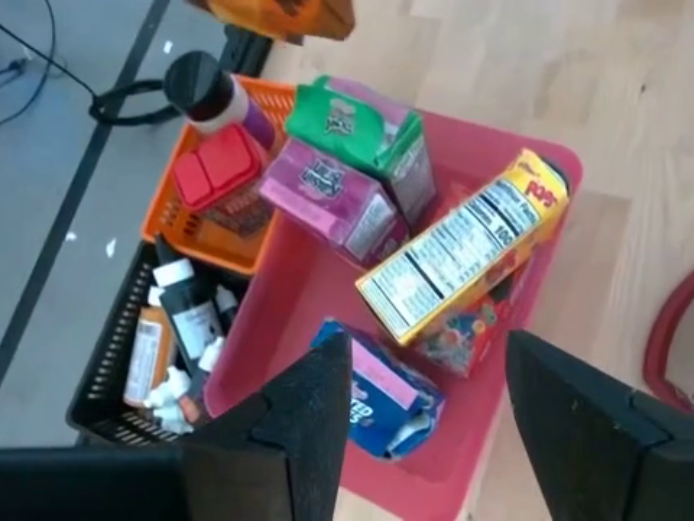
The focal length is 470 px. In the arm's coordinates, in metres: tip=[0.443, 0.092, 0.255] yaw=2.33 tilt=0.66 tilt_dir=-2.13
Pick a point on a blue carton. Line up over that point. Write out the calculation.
Blue carton: at (378, 398)
Going straight down, the gripper lands at: (463, 387)
Offset right in the image ≈ -0.039 m
Offset up in the image ≈ -0.010 m
Image right, in the arm's axes = (cos(yaw), sin(yaw)) = (cos(2.33), sin(2.33)) = (-0.688, 0.725)
Image up, in the arm's axes = (-sin(yaw), cos(yaw)) = (-0.725, -0.688)
Move = offset right × image right + offset up × image up = -0.039 × (-0.688, 0.725) + (-0.010) × (-0.725, -0.688) = (0.034, -0.021) m
New position = tip + move = (0.443, 0.092) + (0.034, -0.021) = (0.477, 0.071) m
Distance to move = √(0.034² + (-0.021)²) = 0.040 m
Lined up already (within 0.02 m)? 0.040 ≥ 0.02, so no
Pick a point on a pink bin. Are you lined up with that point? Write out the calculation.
Pink bin: at (531, 290)
Going straight down, the gripper lands at: (463, 387)
Offset right in the image ≈ 0.047 m
Offset up in the image ≈ 0.056 m
Image right, in the arm's axes = (cos(yaw), sin(yaw)) = (cos(2.33), sin(2.33)) = (-0.688, 0.725)
Image up, in the arm's axes = (-sin(yaw), cos(yaw)) = (-0.725, -0.688)
Move = offset right × image right + offset up × image up = 0.047 × (-0.688, 0.725) + 0.056 × (-0.725, -0.688) = (-0.073, -0.004) m
New position = tip + move = (0.443, 0.092) + (-0.073, -0.004) = (0.370, 0.088) m
Distance to move = √((-0.073)² + (-0.004)²) = 0.073 m
Lined up (within 0.02 m)? 0.073 ≥ 0.02, so no
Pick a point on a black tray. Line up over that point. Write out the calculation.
Black tray: at (133, 361)
Going straight down, the gripper lands at: (463, 387)
Offset right in the image ≈ -0.256 m
Offset up in the image ≈ 0.021 m
Image right, in the arm's axes = (cos(yaw), sin(yaw)) = (cos(2.33), sin(2.33)) = (-0.688, 0.725)
Image up, in the arm's axes = (-sin(yaw), cos(yaw)) = (-0.725, -0.688)
Move = offset right × image right + offset up × image up = -0.256 × (-0.688, 0.725) + 0.021 × (-0.725, -0.688) = (0.161, -0.200) m
New position = tip + move = (0.443, 0.092) + (0.161, -0.200) = (0.604, -0.108) m
Distance to move = √(0.161² + (-0.200)²) = 0.257 m
Lined up already (within 0.02 m)? 0.257 ≥ 0.02, so no
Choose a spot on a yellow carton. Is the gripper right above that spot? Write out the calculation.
Yellow carton: at (463, 264)
Going straight down, the gripper lands at: (463, 387)
Offset right in the image ≈ 0.008 m
Offset up in the image ≈ 0.057 m
Image right, in the arm's axes = (cos(yaw), sin(yaw)) = (cos(2.33), sin(2.33)) = (-0.688, 0.725)
Image up, in the arm's axes = (-sin(yaw), cos(yaw)) = (-0.725, -0.688)
Move = offset right × image right + offset up × image up = 0.008 × (-0.688, 0.725) + 0.057 × (-0.725, -0.688) = (-0.047, -0.033) m
New position = tip + move = (0.443, 0.092) + (-0.047, -0.033) = (0.396, 0.059) m
Distance to move = √((-0.047)² + (-0.033)²) = 0.057 m
Lined up (within 0.02 m)? 0.057 ≥ 0.02, so no
